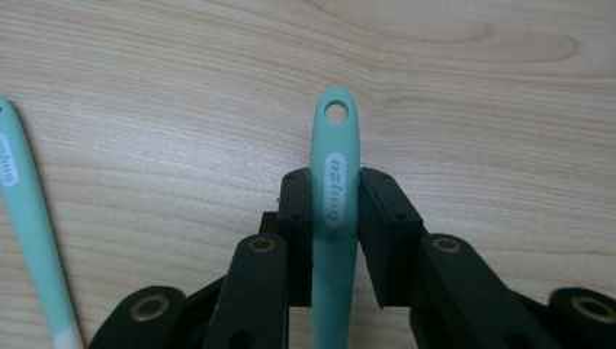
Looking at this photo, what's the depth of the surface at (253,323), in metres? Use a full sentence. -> Seen from the camera, the surface at (253,323) lies at a depth of 0.049 m.
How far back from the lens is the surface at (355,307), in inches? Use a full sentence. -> Measured from the camera, the surface at (355,307) is 5.1 in away.
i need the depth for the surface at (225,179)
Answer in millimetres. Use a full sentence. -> The surface at (225,179) has a depth from the camera of 139 mm.
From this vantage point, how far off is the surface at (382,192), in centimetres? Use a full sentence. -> The depth of the surface at (382,192) is 8.5 cm.
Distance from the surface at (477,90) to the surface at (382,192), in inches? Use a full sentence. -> A string stretched from the surface at (382,192) to the surface at (477,90) would measure 3.7 in.
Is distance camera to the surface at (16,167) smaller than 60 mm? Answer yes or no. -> No
